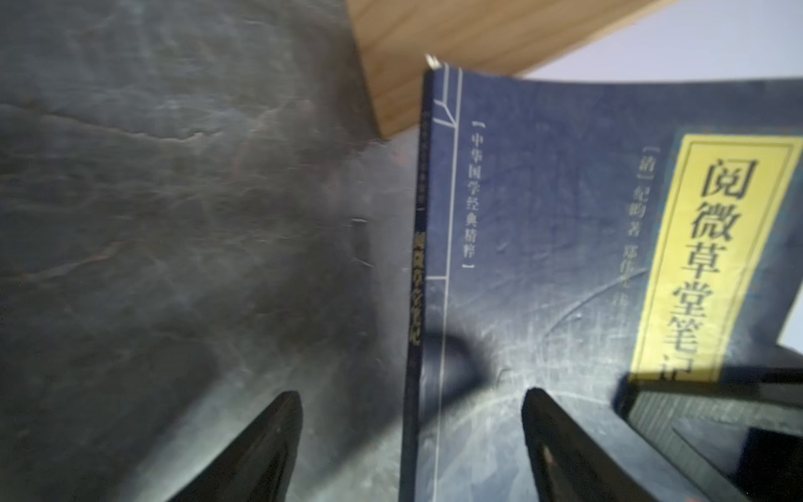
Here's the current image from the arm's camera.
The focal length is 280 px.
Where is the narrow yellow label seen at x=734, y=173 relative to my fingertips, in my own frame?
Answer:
Right: 4.6 inches, up: 2.6 inches, forward: 1.4 inches
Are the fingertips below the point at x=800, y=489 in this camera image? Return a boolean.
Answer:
False
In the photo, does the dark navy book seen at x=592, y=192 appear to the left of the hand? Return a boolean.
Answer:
False
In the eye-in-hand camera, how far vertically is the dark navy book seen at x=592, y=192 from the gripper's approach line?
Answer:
Up: 2.3 inches
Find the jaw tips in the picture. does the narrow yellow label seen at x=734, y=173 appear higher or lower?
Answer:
Higher
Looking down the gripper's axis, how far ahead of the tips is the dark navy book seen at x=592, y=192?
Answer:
1.5 inches
